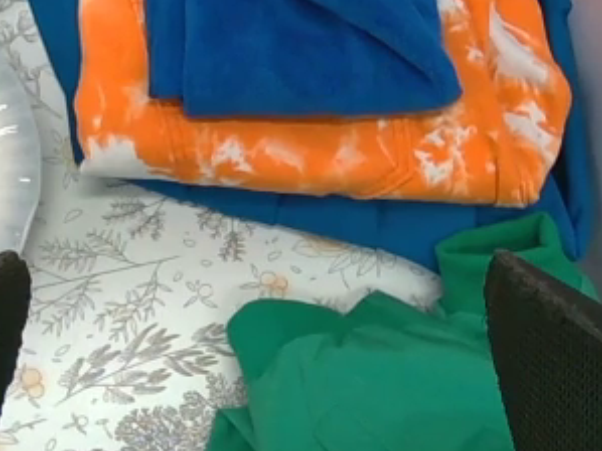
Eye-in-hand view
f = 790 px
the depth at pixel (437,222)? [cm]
around 45.3 centimetres
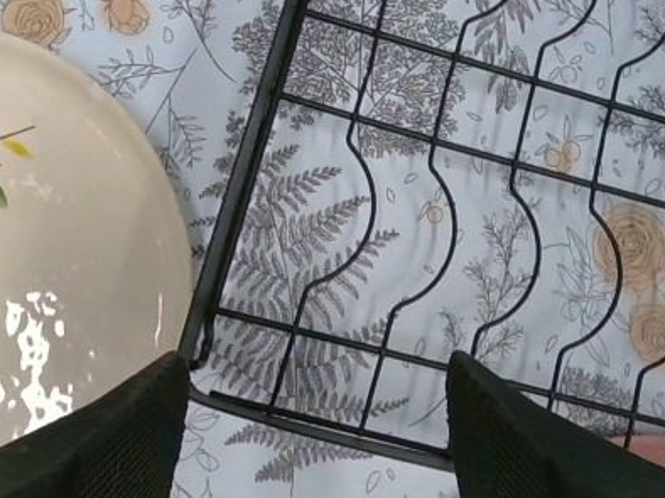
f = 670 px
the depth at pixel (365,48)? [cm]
around 30.3 centimetres
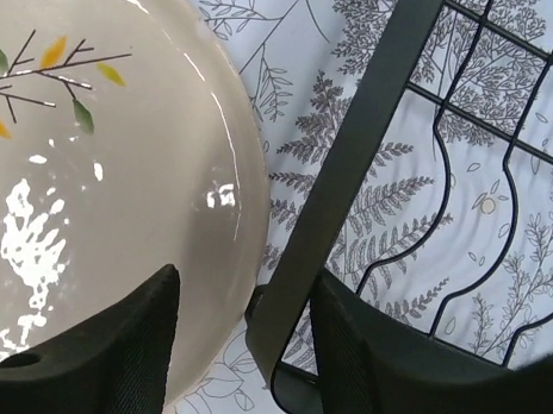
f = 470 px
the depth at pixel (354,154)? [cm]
around 13.5 centimetres
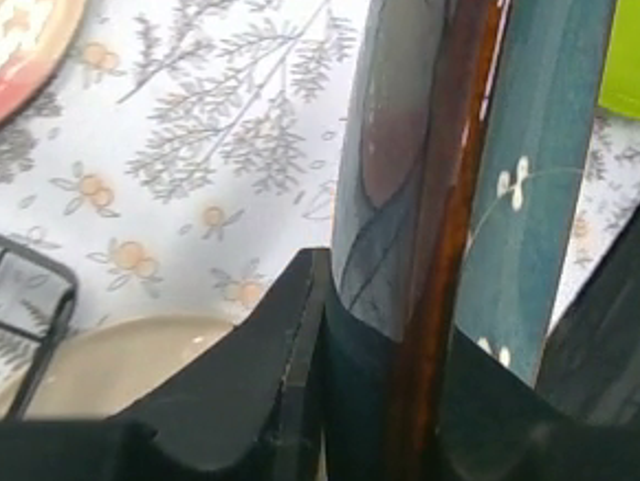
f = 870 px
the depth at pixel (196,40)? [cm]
around 41.1 centimetres
